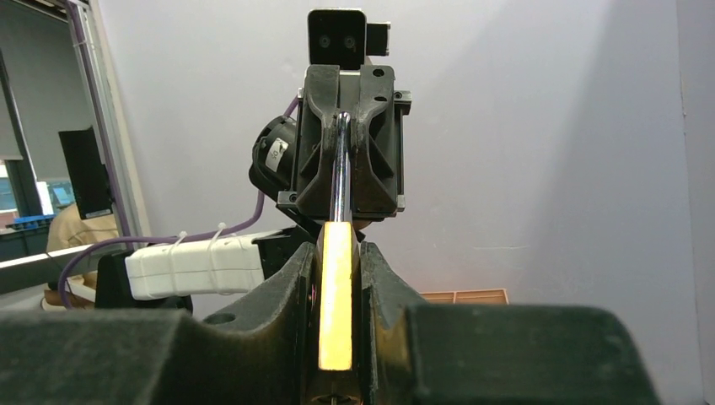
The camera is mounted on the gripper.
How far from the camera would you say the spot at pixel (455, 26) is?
Approx. 0.64 metres.
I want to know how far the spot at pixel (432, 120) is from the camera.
Approx. 0.66 metres.
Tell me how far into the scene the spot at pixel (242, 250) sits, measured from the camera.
Approx. 0.35 metres.
